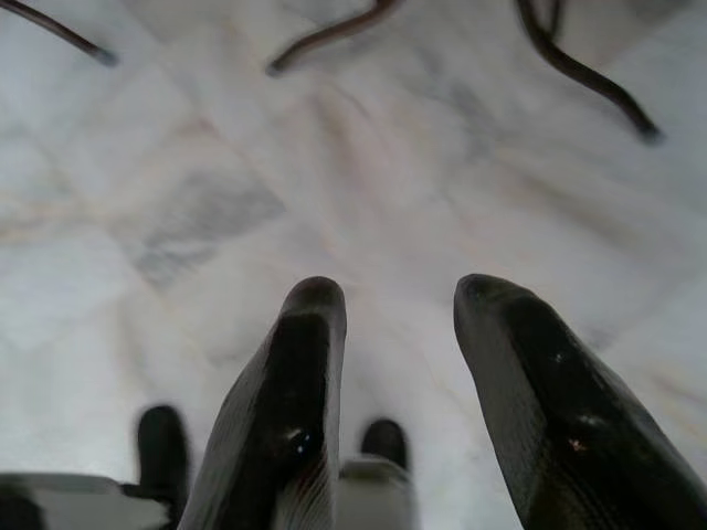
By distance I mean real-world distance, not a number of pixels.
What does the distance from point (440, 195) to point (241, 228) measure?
0.330 m

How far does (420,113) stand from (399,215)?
204 millimetres

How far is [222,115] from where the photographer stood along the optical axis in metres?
0.806

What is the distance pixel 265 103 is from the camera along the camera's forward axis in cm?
80.5

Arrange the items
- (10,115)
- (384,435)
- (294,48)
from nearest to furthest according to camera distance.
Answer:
(384,435)
(294,48)
(10,115)

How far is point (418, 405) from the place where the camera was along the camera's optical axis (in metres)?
0.609

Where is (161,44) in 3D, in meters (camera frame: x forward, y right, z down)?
(0.852, -0.370, -0.421)

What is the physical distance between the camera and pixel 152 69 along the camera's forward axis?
0.841 meters

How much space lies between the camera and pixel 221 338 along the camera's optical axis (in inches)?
26.49

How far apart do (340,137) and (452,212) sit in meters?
0.234

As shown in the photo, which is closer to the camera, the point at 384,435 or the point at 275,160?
the point at 384,435

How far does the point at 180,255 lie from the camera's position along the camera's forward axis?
2.402ft

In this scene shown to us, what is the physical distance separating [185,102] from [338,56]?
0.295 metres

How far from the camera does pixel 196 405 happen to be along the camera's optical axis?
65.1 centimetres

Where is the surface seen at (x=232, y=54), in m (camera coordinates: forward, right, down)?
(0.834, -0.229, -0.392)

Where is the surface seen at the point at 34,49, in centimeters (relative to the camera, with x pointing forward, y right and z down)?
(87.7, -63.1, -42.4)

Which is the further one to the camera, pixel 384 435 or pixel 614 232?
pixel 614 232

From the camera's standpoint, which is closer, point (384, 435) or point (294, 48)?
point (384, 435)

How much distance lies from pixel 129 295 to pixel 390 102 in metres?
0.549

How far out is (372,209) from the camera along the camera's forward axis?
2.366 feet

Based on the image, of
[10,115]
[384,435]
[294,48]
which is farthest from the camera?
[10,115]

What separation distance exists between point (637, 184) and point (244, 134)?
692 millimetres

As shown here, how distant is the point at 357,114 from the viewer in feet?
2.581
